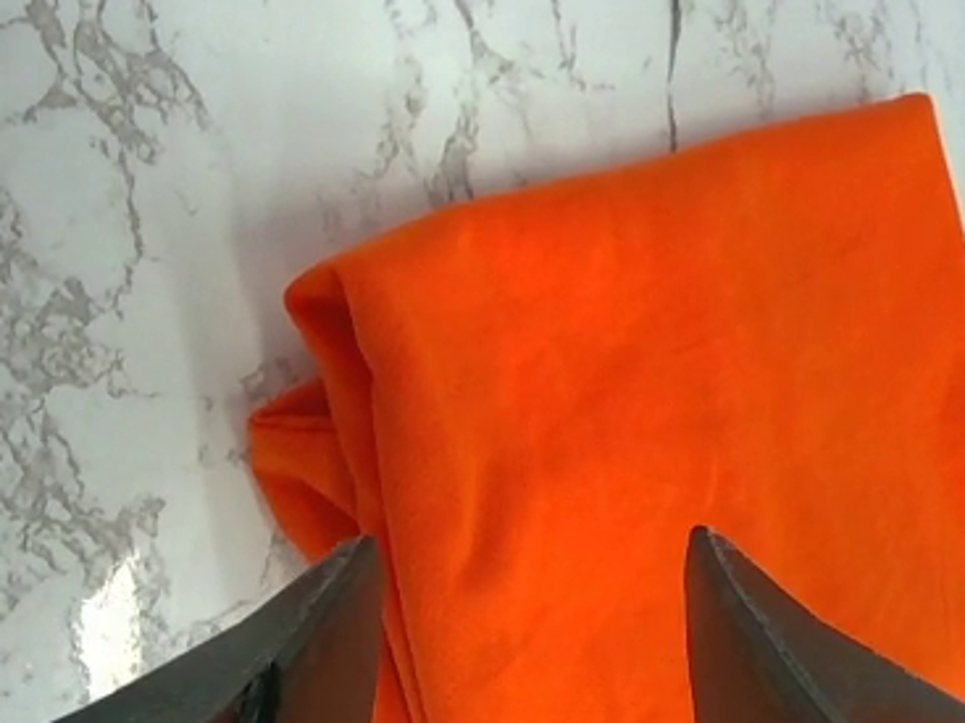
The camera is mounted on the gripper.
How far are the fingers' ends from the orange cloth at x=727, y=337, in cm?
13
